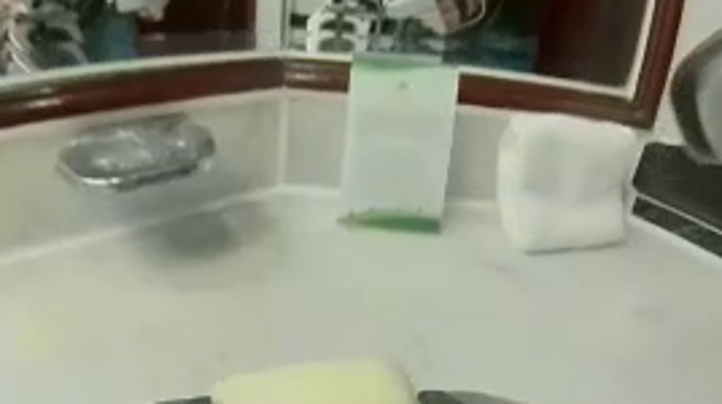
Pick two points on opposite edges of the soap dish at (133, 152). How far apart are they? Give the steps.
True size: about 10.7 cm
Edge pixels: (61, 164), (213, 142)
Size in the image = sqrt((213 - 61)^2 + (164 - 142)^2) = 154 px
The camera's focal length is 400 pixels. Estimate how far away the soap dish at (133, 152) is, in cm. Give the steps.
Distance = focal length * true size / size in the image = 400 * 10.7 / 154 = 27.8 cm
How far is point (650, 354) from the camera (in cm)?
22.0
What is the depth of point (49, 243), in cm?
29.4
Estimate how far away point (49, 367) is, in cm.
20.0
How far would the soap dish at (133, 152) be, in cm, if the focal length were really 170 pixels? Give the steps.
Distance = focal length * true size / size in the image = 170 * 10.7 / 154 = 11.8 cm
